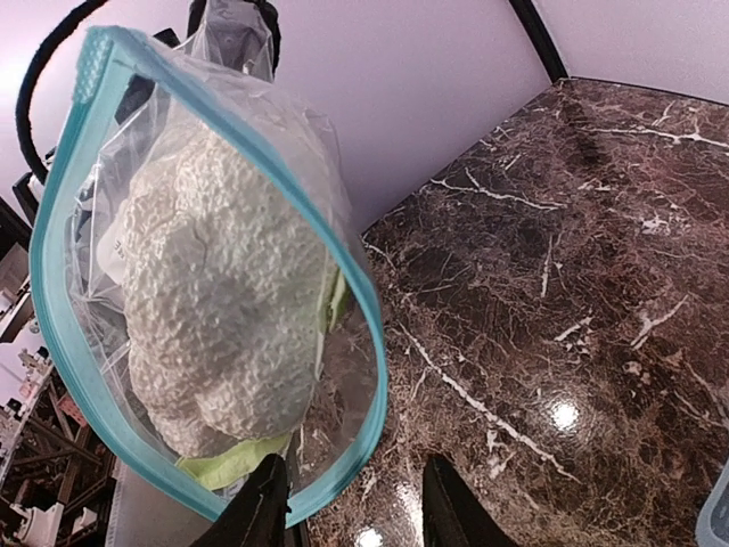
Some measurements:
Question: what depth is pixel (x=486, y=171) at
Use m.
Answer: 0.565 m.

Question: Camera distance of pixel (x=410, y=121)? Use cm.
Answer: 66.0 cm.

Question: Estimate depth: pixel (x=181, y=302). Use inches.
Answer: 3.2 in.

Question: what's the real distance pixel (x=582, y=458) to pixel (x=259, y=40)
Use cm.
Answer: 32.2 cm.

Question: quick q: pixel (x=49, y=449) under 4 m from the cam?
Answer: Yep.

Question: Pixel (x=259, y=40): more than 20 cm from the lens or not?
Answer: Nope.

